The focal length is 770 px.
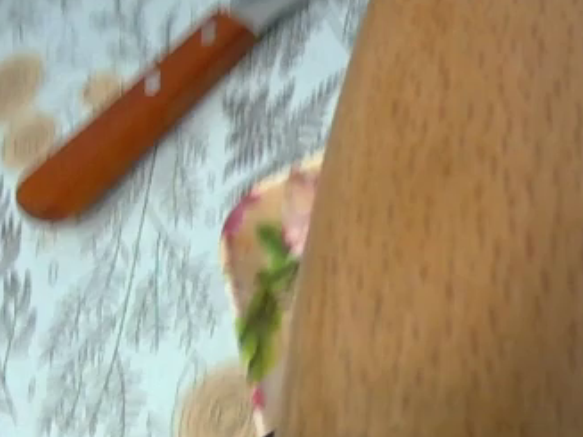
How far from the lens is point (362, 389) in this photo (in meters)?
0.060

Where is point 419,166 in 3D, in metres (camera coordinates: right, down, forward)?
(0.011, -0.004, 0.064)

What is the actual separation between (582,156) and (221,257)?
9.17 inches

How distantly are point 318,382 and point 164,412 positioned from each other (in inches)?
8.80

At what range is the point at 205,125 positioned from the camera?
0.334 metres

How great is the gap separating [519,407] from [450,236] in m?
0.015

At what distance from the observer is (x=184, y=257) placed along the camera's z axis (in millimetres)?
305

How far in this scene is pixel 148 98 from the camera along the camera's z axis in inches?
13.05

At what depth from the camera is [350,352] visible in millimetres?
62

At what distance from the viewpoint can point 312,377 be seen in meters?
0.064

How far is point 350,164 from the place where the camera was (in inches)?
2.76

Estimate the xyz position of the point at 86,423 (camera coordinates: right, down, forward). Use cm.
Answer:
(-6.9, 7.2, 28.8)

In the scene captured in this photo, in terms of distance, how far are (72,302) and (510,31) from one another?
0.274 metres

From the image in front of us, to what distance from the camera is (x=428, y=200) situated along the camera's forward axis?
0.063 m

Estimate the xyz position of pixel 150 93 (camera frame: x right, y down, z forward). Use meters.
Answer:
(-0.054, -0.050, 0.332)

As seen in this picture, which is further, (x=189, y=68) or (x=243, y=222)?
(x=189, y=68)

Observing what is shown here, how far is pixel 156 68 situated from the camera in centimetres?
33.7

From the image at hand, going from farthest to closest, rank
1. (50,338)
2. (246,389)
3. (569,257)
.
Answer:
(50,338), (246,389), (569,257)

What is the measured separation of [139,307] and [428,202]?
25.1 centimetres

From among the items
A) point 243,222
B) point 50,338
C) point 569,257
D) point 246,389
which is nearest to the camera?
point 569,257

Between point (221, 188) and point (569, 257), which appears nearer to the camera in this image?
point (569, 257)

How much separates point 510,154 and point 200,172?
26.6 cm

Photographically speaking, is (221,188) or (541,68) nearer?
(541,68)
